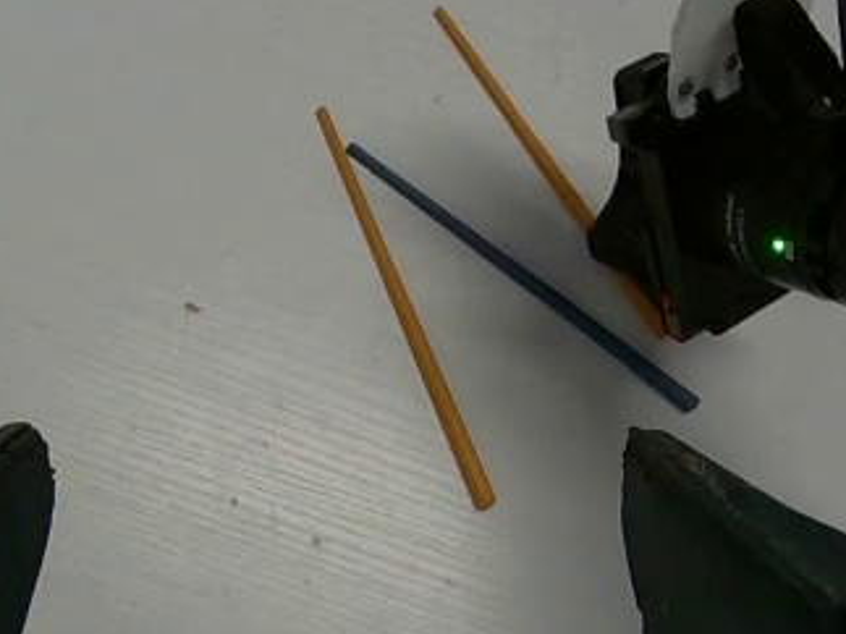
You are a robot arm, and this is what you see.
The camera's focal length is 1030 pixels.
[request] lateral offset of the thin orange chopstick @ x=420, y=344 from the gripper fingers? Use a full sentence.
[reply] The arm's lateral step to align the jaws with the thin orange chopstick @ x=420, y=344 is 25 millimeters to the right.
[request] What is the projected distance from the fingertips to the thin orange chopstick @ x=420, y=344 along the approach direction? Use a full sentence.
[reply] Along the gripper's pointing direction, the thin orange chopstick @ x=420, y=344 lies ahead of the fingertips by 182 millimeters.
